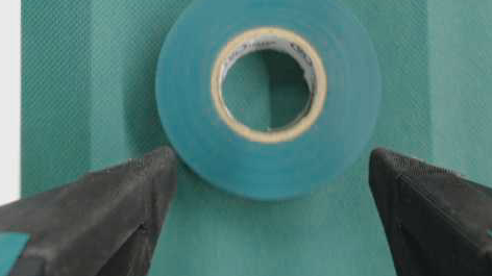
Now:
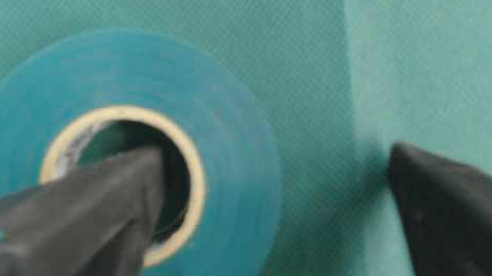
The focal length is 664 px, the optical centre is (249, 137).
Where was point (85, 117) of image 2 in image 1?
[246, 33]
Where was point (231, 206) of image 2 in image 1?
[344, 100]
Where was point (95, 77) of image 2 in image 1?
[256, 3]
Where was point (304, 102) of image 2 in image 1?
[393, 41]
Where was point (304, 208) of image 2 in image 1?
[389, 117]
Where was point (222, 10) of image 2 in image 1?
out of view
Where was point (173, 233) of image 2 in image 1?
[301, 117]
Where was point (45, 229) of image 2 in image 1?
on the gripper
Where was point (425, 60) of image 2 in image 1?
[482, 18]
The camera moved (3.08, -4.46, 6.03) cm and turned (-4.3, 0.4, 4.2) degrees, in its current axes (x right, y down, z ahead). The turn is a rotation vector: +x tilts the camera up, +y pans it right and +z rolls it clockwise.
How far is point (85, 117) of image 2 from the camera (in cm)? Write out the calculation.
In image 1: (246, 33)
Lens distortion: small
Without the rotation = (246, 33) rotated by (4.3, -0.4, -4.2) degrees = (232, -18)
Shift in x = 232 - 85 = 147 px
Pixels from centre = 232 - 249 = -17 px
Depth = (focal length × move right - pixels from centre × move ahead) / shift = (664 × 3.08 - (-17) × 6.03) / 147 = (2045.12 - (-102.51)) / 147 = 2147.63 / 147 = 14.6 cm
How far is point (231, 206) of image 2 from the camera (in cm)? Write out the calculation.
In image 1: (344, 100)
Lens distortion: small
Without the rotation = (344, 100) rotated by (4.3, -0.4, -4.2) degrees = (335, 43)
Shift in y = 43 - 206 = -163 px
Pixels from centre = 43 - 137 = -94 px
Depth = (focal length × move down - pixels from centre × move ahead) / shift = (664 × (-4.46) - (-94) × 6.03) / (-163) = (-2961.44 - (-566.82)) / (-163) = -2394.62 / (-163) = 14.7 cm
